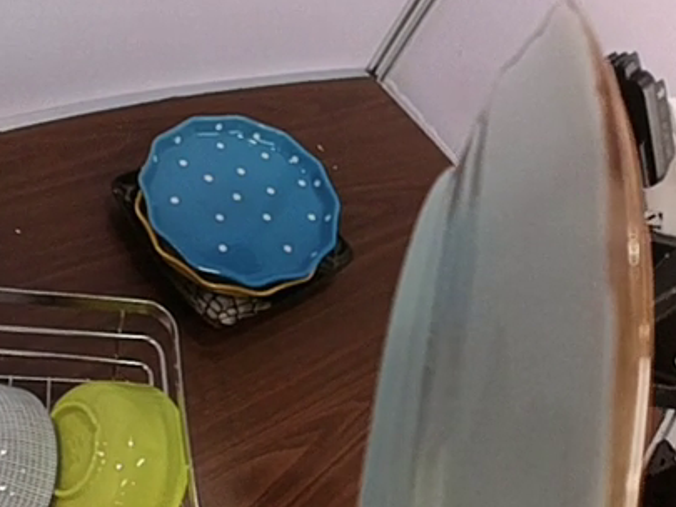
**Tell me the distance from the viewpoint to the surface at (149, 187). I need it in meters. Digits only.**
0.481

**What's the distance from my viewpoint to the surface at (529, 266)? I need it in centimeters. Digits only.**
6.0

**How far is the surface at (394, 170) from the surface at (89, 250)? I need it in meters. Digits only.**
0.421

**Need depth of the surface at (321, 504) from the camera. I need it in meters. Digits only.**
0.424

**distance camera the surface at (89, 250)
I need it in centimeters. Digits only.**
48.0

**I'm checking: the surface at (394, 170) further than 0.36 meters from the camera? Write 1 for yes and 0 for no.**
1

